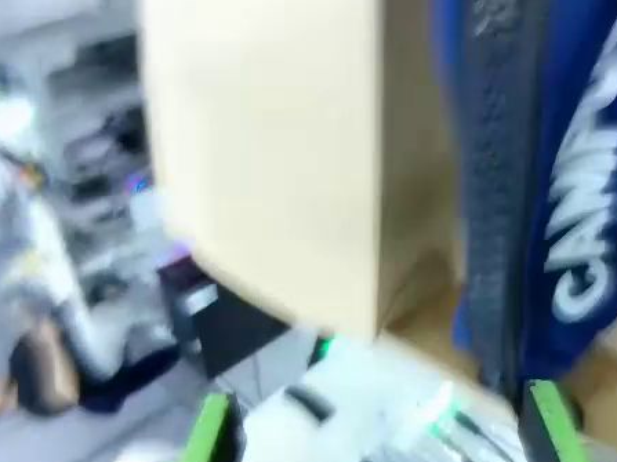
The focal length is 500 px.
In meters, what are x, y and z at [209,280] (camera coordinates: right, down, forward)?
(-0.376, 0.183, 1.869)

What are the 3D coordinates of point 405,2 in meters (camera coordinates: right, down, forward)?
(0.038, -0.095, 0.190)

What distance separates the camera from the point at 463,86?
0.474 ft

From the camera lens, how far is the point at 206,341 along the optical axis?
6.328 feet

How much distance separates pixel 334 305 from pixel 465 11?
18.6 centimetres

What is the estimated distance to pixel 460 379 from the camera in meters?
0.24

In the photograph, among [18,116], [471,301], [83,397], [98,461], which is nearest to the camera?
[471,301]

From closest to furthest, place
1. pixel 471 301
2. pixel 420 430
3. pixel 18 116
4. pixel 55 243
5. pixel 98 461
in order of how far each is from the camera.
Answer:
1. pixel 471 301
2. pixel 420 430
3. pixel 18 116
4. pixel 55 243
5. pixel 98 461

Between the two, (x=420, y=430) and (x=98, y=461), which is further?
(x=98, y=461)

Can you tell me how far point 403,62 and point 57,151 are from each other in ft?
5.29

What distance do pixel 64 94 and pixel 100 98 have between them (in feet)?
0.81

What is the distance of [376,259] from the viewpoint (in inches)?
9.82

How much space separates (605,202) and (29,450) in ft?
11.73

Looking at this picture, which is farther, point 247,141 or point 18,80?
point 18,80

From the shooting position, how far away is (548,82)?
0.13m

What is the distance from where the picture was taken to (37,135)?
1486mm

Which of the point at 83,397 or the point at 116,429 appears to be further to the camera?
the point at 116,429

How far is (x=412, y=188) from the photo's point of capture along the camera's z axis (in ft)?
0.81

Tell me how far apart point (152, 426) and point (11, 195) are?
178.5cm

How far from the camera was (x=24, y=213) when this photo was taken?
1.96 meters

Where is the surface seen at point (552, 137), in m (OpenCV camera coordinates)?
(0.073, -0.029, 0.138)

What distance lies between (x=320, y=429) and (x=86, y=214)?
1.77 metres

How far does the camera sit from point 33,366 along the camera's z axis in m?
2.18
